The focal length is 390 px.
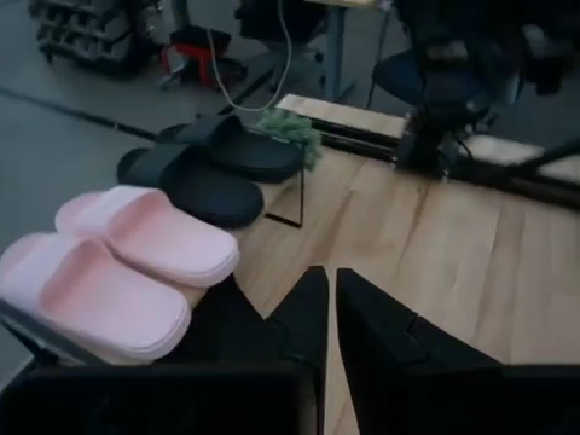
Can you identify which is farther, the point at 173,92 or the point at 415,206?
the point at 173,92

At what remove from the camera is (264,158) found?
0.582 m

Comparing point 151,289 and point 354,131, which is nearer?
point 151,289

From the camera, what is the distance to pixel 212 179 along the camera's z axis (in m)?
0.552

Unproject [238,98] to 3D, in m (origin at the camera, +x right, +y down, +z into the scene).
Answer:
(-0.365, -0.848, 2.795)

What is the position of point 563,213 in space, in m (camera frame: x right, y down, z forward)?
(0.529, -0.008, 0.743)

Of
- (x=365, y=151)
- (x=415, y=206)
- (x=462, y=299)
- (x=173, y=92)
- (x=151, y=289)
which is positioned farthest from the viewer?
(x=173, y=92)

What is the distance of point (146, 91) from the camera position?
2.844 metres

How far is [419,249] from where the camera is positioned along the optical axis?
2.238 ft

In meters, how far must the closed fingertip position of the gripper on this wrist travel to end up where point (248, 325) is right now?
0.487

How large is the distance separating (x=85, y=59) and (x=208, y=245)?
325.2 centimetres

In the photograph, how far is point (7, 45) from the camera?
3387mm

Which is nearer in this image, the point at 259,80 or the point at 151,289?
the point at 151,289

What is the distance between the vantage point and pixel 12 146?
2302 mm

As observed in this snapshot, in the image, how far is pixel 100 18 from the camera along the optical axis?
281.9cm

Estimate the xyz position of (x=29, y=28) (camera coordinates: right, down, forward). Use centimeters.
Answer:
(-242.7, -176.3, 365.1)

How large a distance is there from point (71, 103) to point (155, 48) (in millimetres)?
902

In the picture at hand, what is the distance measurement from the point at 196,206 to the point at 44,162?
2.112m

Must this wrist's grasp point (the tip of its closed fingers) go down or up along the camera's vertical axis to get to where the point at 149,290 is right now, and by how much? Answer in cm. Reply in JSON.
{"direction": "down", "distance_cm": 5.8}

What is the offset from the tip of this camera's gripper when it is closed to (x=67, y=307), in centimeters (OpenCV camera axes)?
(-24.6, 7.5, 30.1)

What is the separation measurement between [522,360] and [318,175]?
49.1 centimetres

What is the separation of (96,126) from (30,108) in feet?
1.854

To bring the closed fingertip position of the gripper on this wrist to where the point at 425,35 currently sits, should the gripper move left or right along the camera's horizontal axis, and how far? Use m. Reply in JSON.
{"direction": "right", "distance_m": 0.167}

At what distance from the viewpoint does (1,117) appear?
253.5cm

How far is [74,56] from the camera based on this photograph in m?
3.069

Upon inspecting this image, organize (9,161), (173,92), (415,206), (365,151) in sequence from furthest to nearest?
1. (173,92)
2. (9,161)
3. (365,151)
4. (415,206)

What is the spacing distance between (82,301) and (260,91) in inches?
104.40
